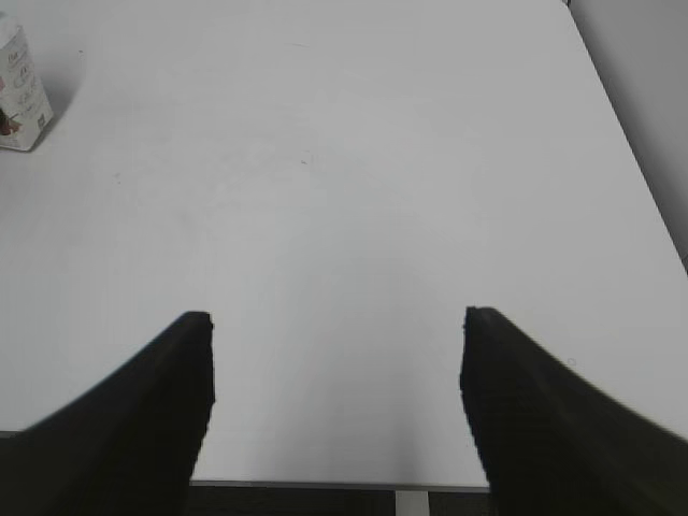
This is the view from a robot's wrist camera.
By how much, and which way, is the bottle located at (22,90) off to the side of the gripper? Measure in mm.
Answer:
left 241
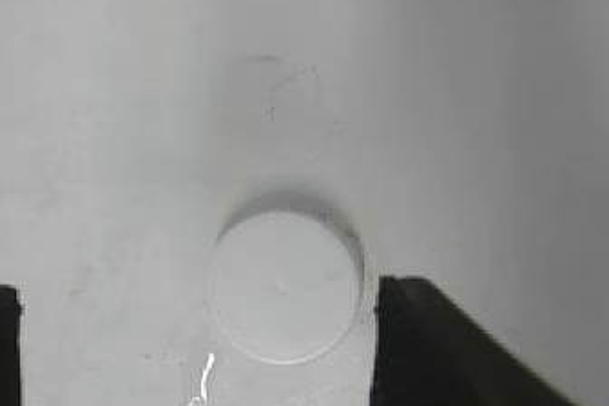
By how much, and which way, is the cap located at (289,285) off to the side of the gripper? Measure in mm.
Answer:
right 24
